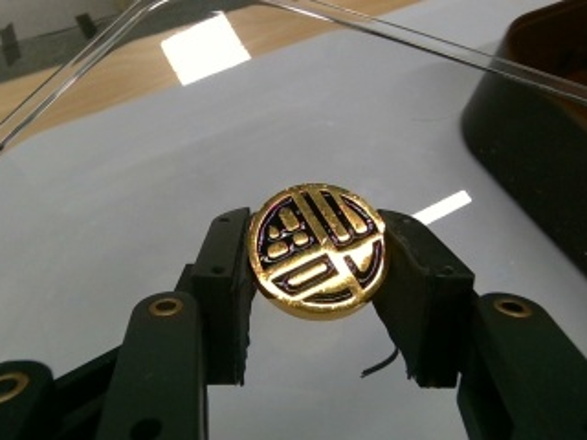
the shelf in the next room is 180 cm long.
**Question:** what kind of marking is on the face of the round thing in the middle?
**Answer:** raised gold bars on black

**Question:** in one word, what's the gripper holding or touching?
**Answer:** knob

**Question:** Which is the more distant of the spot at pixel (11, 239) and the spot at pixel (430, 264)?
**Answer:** the spot at pixel (11, 239)

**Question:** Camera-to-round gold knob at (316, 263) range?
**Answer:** approximately 9.0 cm

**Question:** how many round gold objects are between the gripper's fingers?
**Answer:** just one

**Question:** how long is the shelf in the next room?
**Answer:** 180 cm

